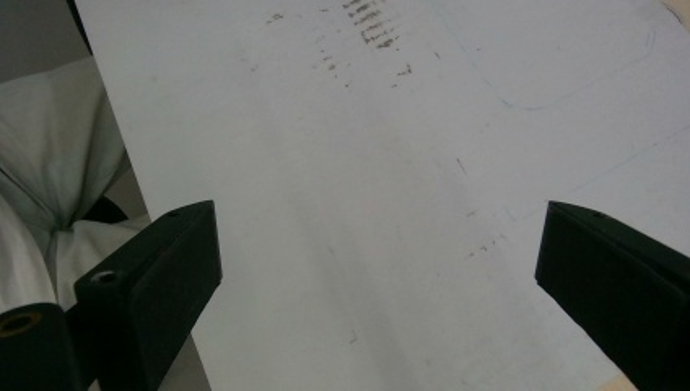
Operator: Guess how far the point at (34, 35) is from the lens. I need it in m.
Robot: approximately 1.094 m
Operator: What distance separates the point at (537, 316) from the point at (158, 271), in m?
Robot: approximately 0.263 m
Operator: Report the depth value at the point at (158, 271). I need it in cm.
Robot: approximately 6.6 cm
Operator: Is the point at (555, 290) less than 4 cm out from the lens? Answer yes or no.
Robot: no
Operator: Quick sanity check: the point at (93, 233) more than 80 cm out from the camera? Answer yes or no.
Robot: no
